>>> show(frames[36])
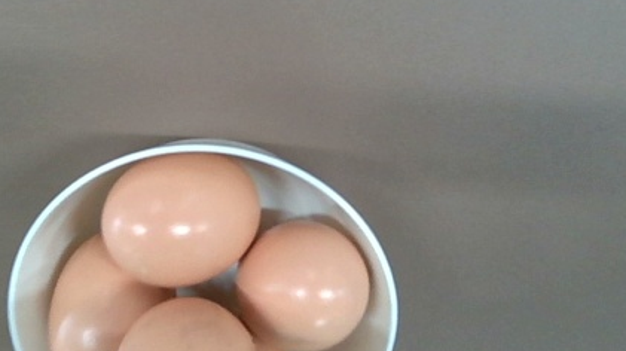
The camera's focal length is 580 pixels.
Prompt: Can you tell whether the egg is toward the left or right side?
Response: Left.

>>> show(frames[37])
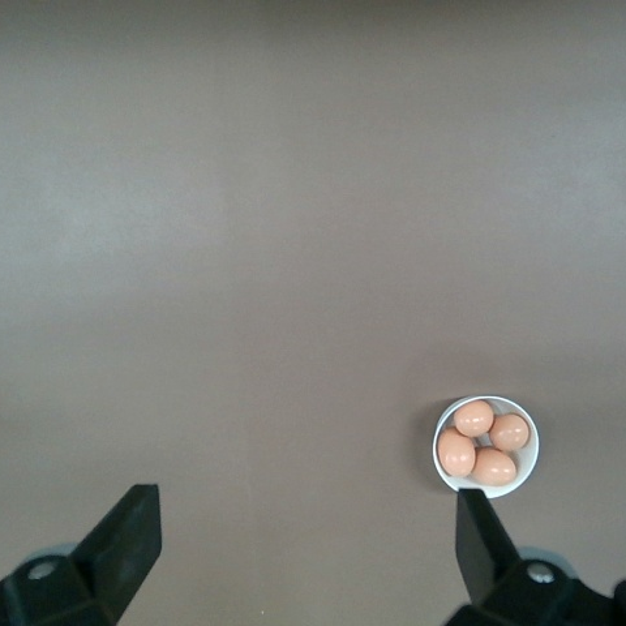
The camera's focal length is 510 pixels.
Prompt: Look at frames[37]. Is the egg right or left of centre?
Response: Right.

